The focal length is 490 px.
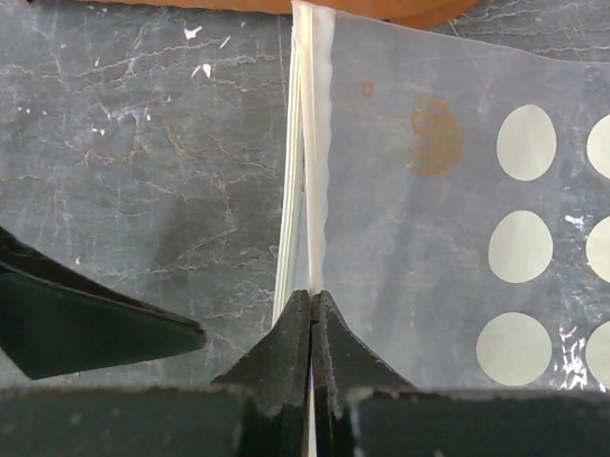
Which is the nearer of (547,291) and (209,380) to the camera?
(547,291)

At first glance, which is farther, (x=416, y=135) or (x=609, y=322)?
(x=416, y=135)

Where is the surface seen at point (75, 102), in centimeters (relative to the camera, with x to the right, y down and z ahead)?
(-13.5, -7.4, 29.1)

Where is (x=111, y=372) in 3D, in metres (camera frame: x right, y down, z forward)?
(-0.103, 0.077, 0.259)

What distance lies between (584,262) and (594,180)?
0.034m

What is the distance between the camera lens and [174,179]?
0.261 metres

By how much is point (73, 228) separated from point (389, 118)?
0.611 ft

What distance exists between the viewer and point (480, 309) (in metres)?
0.202

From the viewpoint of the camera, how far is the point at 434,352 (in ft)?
0.676

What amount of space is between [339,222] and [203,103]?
0.100 meters

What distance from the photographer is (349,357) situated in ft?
0.301

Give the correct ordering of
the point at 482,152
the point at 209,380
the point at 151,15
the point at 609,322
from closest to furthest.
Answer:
the point at 609,322
the point at 482,152
the point at 209,380
the point at 151,15

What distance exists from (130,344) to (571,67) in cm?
21.8

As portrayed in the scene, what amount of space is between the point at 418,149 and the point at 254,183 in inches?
3.22

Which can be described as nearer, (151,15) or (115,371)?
(115,371)

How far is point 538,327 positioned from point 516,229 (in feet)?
0.135

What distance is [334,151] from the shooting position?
0.233 metres

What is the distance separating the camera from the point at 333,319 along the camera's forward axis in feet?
0.381

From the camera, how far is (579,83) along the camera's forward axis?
7.95 inches

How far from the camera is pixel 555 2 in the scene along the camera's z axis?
21.0 cm

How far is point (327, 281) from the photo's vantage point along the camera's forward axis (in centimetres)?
22.6

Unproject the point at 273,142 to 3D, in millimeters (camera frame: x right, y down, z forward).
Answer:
(-15, -43, 246)

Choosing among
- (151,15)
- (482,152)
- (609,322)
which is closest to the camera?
(609,322)
